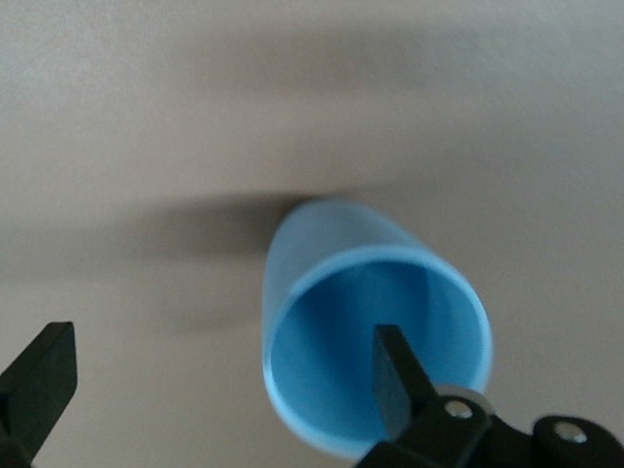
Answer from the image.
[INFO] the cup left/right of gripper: right
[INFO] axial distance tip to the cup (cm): 10.2
